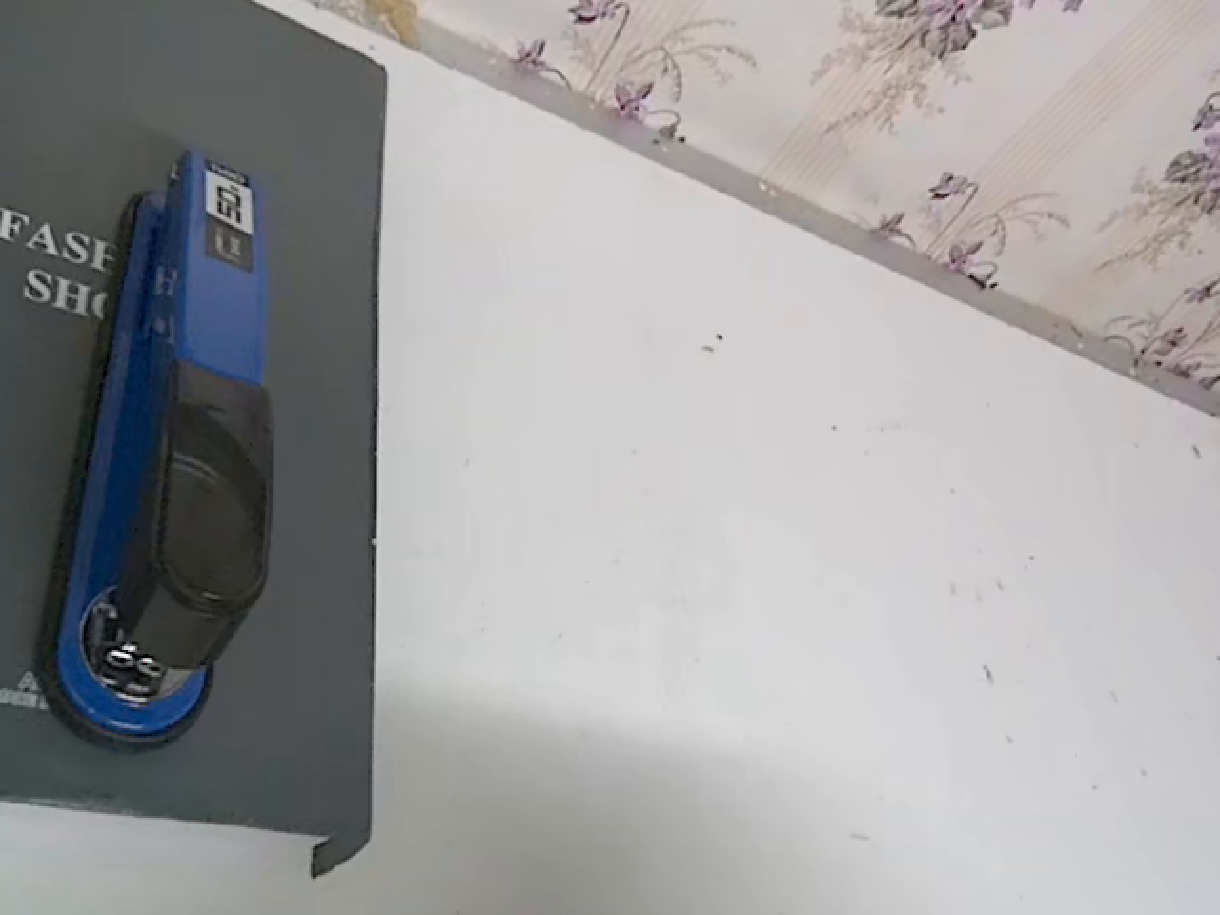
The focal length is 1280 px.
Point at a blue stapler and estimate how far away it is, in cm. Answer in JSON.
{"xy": [162, 578], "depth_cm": 27.3}
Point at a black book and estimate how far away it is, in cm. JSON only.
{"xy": [10, 61], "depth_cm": 37.3}
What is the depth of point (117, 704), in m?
0.305
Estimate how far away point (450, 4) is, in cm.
57.2
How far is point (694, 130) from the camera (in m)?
0.648
